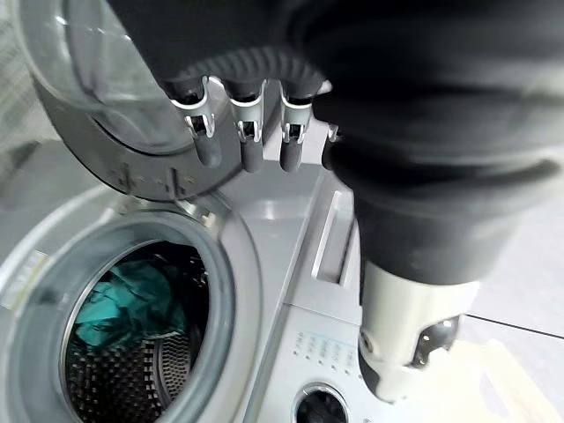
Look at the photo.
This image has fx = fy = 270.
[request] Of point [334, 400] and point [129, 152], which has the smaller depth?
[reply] Comparing point [334, 400] and point [129, 152], the smaller distance from the camera belongs to point [334, 400].
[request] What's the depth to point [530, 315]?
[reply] From the look of it, point [530, 315] is 29.1 cm from the camera.
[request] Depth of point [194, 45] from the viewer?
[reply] Point [194, 45] is at a depth of 6.7 cm.
